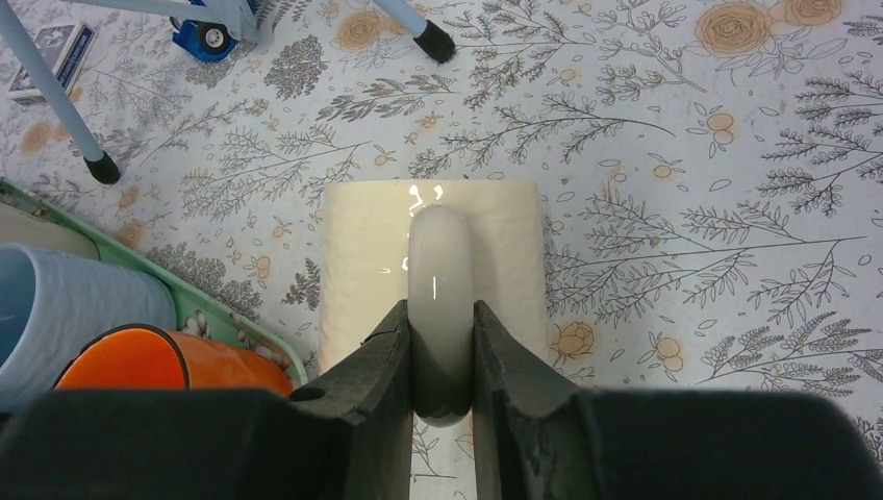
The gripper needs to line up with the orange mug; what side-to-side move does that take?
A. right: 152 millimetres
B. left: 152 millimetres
B. left: 152 millimetres
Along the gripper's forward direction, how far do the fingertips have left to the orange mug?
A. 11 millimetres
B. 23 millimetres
B. 23 millimetres
